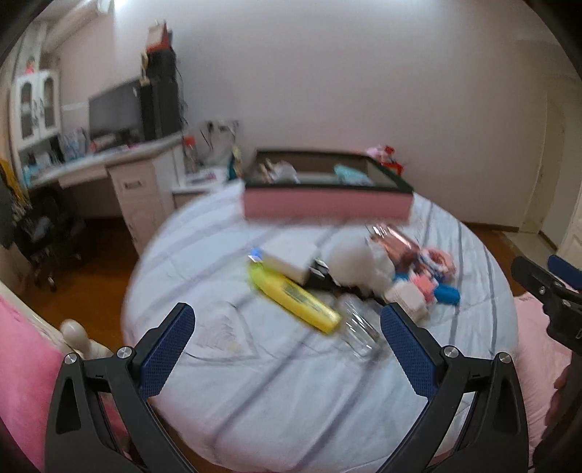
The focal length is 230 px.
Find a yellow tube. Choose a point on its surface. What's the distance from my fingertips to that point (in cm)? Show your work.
Where the fingertips would meet: at (285, 298), depth ≈ 13.1 cm
Yellow tube: at (282, 289), depth ≈ 20.5 cm
Ahead = object depth - fingertip depth = 20.5 - 13.1 = 7.4 cm
Right of the fingertips ≈ -0.3 cm
Down from the fingertips ≈ 1.2 cm
Distance = sqrt(ahead^2 + right^2 + down^2) = sqrt(7.4^2 + (-0.3)^2 + 1.2^2) = 7.5 cm
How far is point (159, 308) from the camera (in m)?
0.188
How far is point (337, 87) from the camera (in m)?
1.166
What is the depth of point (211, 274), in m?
0.233
